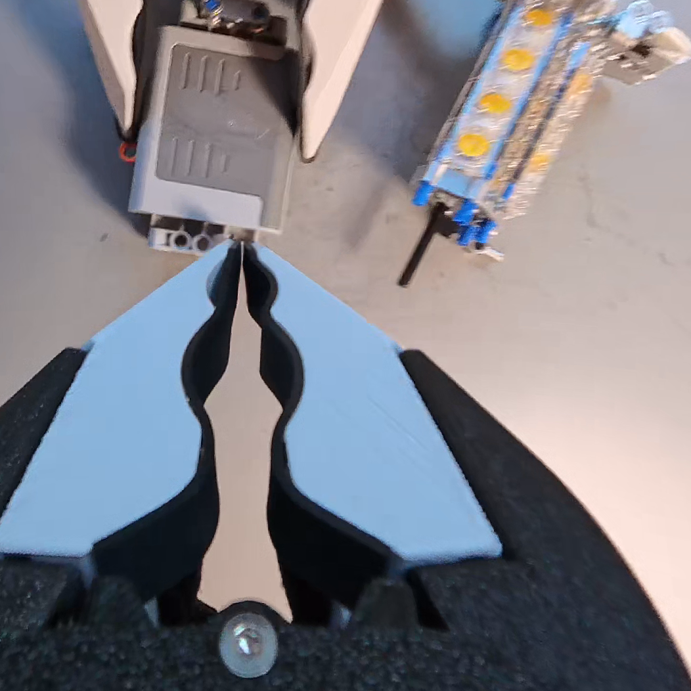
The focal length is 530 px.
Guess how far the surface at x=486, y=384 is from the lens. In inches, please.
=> 9.8 in
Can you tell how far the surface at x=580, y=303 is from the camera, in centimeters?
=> 25.3 cm
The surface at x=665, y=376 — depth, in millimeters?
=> 268 mm
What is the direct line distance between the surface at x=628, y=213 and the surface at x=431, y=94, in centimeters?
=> 10.1 cm
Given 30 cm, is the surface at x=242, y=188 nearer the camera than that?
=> yes
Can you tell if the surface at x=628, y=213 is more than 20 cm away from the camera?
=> yes
